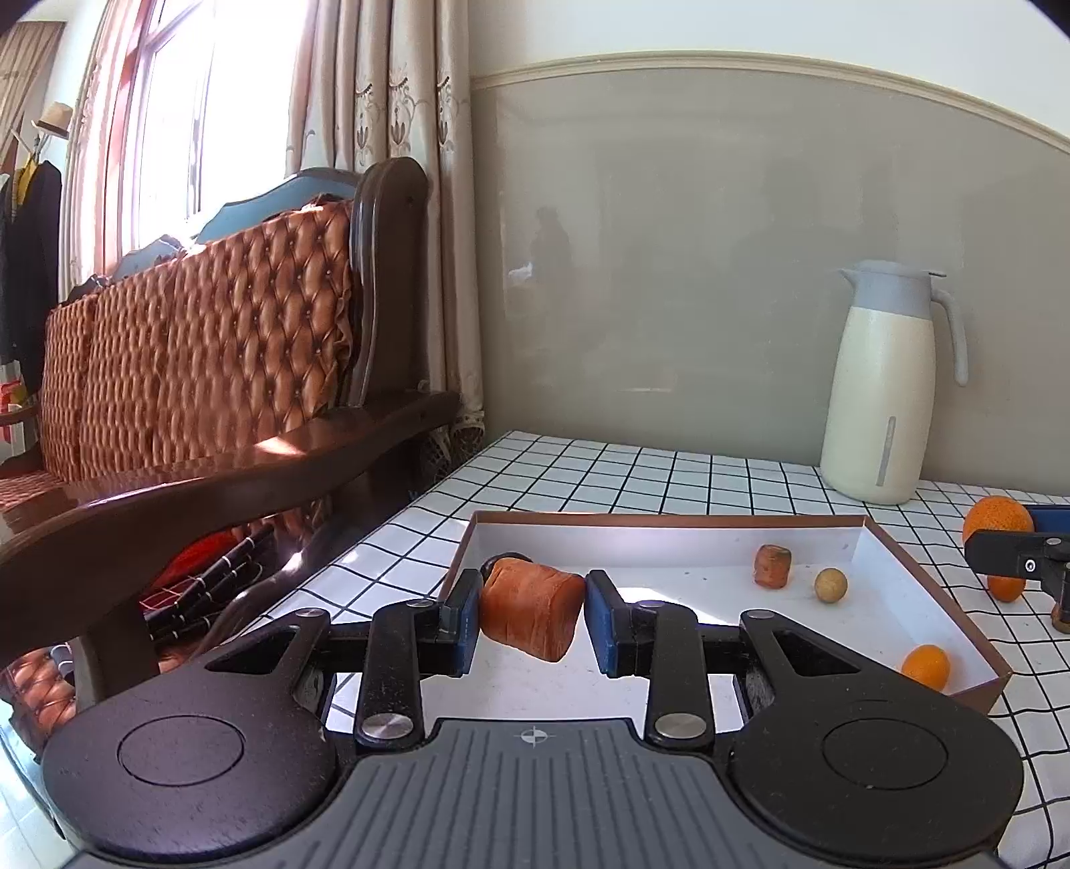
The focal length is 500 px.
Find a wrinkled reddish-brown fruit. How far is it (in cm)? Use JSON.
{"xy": [532, 607], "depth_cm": 13.1}
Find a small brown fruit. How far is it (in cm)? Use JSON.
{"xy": [773, 567], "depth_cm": 33.3}
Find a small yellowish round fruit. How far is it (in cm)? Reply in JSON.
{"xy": [831, 585], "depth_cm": 30.5}
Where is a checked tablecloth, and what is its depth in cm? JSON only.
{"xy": [636, 468], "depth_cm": 58.4}
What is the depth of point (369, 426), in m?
0.505
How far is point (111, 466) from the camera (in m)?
0.801
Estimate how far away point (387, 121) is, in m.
0.594
